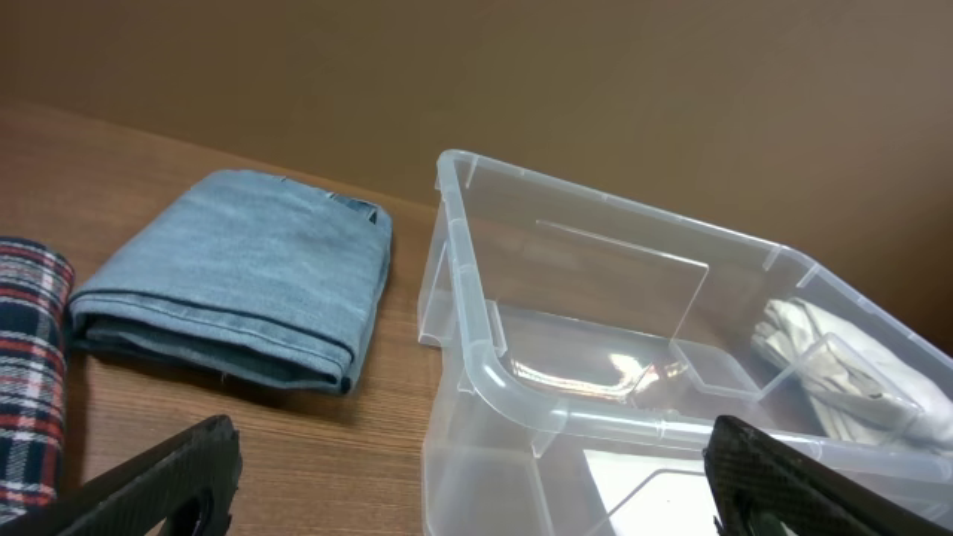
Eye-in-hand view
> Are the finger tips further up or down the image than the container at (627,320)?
down
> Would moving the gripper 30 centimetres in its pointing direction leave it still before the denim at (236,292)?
nope
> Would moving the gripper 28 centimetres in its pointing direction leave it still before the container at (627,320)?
yep
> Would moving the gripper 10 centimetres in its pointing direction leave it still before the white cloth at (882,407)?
yep
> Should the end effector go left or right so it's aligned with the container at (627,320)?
right
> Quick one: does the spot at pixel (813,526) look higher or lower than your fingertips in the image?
lower
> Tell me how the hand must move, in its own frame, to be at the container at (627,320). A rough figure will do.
right by 15 centimetres, down by 20 centimetres, forward by 36 centimetres
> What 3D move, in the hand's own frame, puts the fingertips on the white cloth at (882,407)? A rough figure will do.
right by 31 centimetres, down by 19 centimetres, forward by 22 centimetres
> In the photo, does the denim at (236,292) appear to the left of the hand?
yep
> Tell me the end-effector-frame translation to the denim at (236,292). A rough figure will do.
left by 15 centimetres, down by 7 centimetres, forward by 19 centimetres
